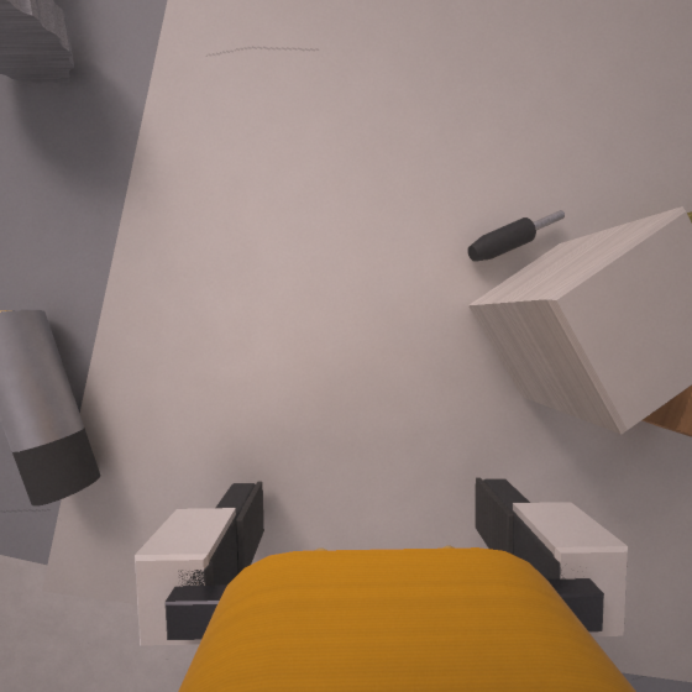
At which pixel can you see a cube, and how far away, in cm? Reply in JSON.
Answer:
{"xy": [599, 321], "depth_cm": 9.6}

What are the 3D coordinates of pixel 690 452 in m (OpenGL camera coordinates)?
(0.179, -0.056, -0.164)

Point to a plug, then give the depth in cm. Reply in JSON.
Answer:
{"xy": [509, 237], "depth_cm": 13.2}

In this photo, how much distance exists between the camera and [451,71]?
13.5cm

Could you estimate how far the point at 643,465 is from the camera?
0.530 ft

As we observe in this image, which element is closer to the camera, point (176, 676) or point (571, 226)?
point (571, 226)

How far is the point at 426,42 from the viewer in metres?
0.133

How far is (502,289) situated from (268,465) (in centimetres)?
12.7

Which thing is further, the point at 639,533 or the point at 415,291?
the point at 639,533

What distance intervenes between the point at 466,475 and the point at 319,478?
7.1cm

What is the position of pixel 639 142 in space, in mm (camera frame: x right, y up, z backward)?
(136, 94, -146)

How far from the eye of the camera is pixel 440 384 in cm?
14.7

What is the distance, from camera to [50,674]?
0.913 metres

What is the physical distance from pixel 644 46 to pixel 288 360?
0.214 metres

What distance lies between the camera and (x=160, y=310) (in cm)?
13.1

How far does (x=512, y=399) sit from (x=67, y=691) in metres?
1.539

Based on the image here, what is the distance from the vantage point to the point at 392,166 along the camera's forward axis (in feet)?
0.446

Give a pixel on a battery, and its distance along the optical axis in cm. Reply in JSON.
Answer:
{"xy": [41, 410], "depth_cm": 11.3}

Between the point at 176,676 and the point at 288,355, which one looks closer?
the point at 288,355

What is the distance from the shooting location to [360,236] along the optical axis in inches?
5.40
